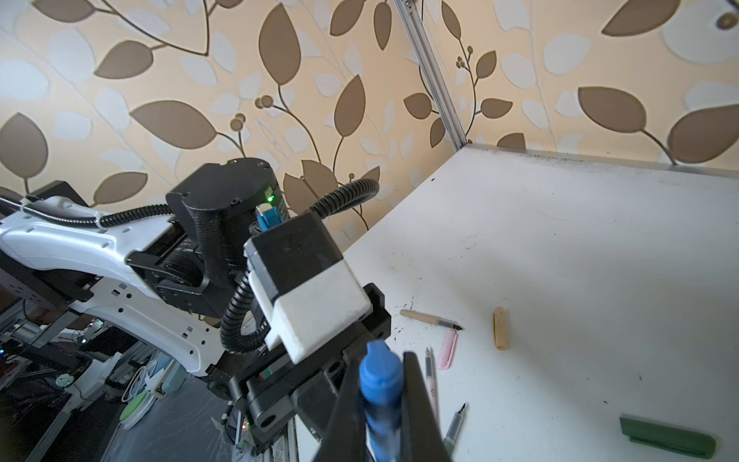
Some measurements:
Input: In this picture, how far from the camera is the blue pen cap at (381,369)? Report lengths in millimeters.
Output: approx. 73 mm
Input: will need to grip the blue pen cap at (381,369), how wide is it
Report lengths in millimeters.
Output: approx. 12 mm
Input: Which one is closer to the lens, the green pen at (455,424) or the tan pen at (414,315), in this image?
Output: the green pen
